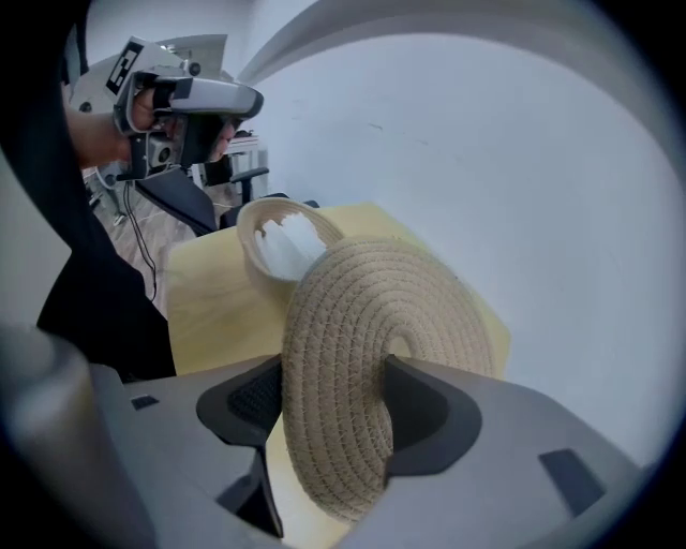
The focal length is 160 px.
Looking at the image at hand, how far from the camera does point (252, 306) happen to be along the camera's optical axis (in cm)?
22.7

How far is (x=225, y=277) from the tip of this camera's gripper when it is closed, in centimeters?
24.3

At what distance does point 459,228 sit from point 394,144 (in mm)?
310

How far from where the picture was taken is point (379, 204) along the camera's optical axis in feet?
1.75

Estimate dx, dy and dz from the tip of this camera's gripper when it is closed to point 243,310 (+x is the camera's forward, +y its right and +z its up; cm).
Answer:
(11.3, -14.2, -0.2)

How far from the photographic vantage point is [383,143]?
1.381 feet

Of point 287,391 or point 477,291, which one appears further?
point 477,291

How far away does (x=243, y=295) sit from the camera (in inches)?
9.18

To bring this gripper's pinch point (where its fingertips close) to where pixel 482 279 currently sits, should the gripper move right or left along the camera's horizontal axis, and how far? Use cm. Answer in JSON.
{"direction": "right", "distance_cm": 37.0}

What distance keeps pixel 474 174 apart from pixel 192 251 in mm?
634

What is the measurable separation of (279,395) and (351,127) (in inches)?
28.79

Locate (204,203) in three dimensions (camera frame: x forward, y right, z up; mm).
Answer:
(552, -611, 312)

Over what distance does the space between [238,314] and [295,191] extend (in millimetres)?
984

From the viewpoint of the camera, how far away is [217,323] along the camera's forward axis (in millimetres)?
196

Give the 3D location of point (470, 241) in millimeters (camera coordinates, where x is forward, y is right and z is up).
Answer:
(346, 321, 82)

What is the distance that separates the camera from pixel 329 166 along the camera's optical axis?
0.65 metres

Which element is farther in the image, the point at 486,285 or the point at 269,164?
the point at 269,164

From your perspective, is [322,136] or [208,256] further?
[322,136]

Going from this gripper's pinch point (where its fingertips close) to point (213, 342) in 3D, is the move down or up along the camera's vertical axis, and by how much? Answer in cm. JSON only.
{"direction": "down", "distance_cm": 4.2}

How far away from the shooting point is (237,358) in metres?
0.18

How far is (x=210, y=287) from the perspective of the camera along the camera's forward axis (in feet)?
0.74

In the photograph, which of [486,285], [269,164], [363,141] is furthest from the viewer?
[269,164]

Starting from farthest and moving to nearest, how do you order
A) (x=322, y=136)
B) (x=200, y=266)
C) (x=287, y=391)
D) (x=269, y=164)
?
(x=269, y=164), (x=322, y=136), (x=200, y=266), (x=287, y=391)

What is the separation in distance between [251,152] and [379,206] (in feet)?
4.07

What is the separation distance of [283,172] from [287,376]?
1.28m

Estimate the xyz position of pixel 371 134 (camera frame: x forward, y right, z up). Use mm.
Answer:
(435, 94, 461)

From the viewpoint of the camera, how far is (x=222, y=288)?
23.0 cm
